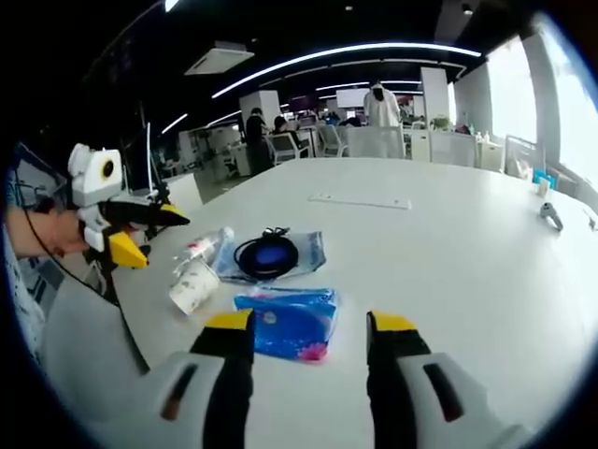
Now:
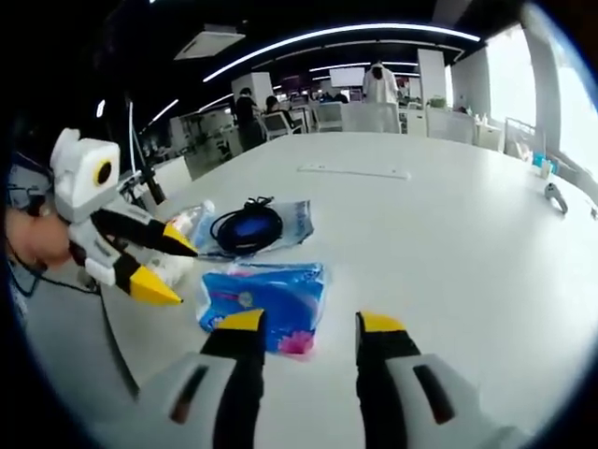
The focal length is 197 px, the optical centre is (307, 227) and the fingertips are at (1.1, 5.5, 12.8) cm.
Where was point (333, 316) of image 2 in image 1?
[343, 332]
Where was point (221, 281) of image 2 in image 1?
[249, 302]
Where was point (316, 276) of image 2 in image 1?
[328, 299]
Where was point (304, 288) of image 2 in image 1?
[320, 309]
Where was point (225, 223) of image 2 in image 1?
[246, 249]
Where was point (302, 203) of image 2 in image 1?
[314, 234]
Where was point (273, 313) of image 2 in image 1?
[293, 329]
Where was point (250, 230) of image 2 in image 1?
[270, 258]
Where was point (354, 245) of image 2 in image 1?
[361, 273]
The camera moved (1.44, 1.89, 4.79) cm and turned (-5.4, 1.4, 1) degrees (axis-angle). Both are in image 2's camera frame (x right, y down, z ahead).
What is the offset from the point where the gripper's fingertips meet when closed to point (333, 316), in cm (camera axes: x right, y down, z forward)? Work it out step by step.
Match in image 1: (343, 332)
Lens distortion: too large to triangulate
Estimated depth ~ 18.0 cm
Right of the camera ~ 2.6 cm
Down from the camera ~ 8.9 cm
Offset = (right, down, depth) - fingertips = (2.6, 8.9, 18.0) - (1.1, 5.5, 12.8) = (1.5, 3.4, 5.2) cm
Between the fingers? no
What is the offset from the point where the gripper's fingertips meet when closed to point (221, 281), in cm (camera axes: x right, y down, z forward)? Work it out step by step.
Match in image 1: (249, 302)
Lens distortion: too large to triangulate
Estimated depth ~ 19.1 cm
Right of the camera ~ -9.2 cm
Down from the camera ~ 5.7 cm
Offset = (right, down, depth) - fingertips = (-9.2, 5.7, 19.1) - (1.1, 5.5, 12.8) = (-10.3, 0.2, 6.3) cm
Between the fingers? no
